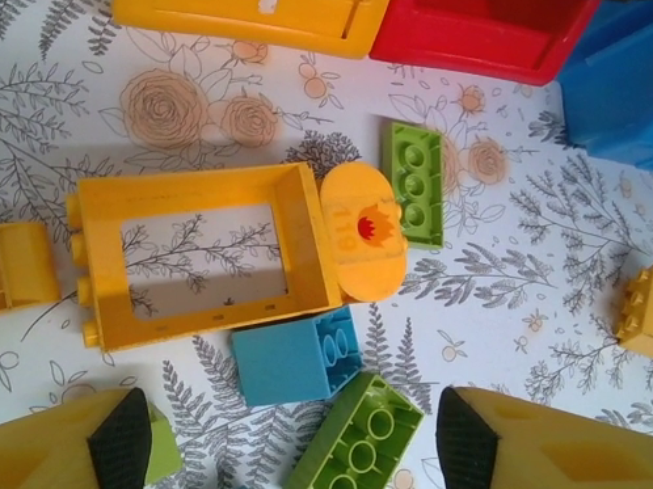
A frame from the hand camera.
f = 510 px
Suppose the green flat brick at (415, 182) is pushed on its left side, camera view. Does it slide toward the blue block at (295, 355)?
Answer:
No.
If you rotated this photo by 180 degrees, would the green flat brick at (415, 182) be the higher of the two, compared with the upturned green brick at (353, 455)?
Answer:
No.
